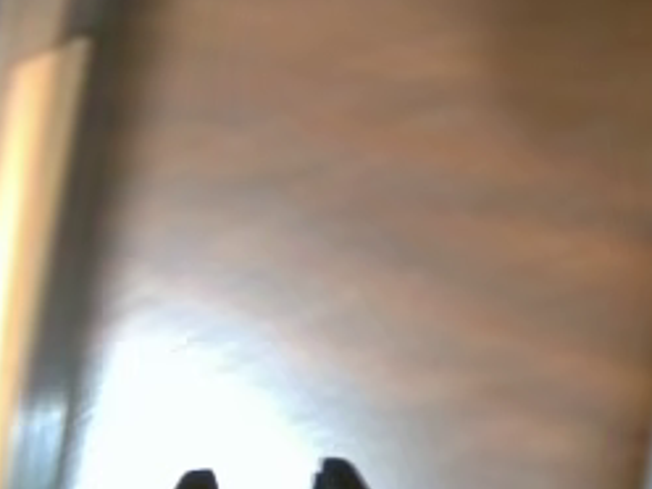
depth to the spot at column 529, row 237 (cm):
18.6
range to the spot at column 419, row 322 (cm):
19.1
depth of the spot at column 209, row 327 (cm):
19.4
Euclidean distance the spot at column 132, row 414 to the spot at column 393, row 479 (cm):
6.2
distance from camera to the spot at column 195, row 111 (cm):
18.6
